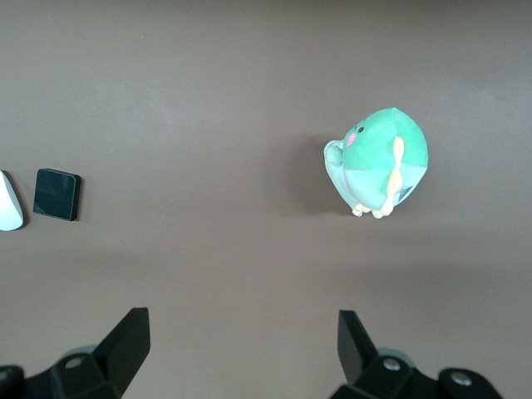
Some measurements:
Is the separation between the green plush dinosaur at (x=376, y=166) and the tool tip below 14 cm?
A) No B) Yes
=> A
